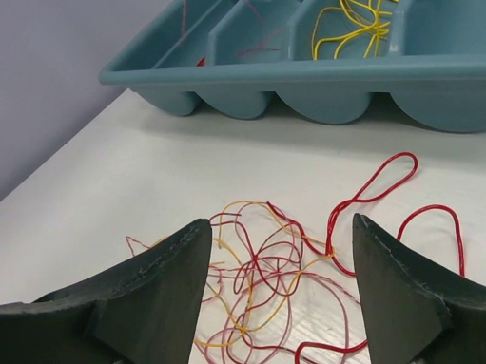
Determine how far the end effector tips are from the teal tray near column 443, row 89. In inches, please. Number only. 7.3
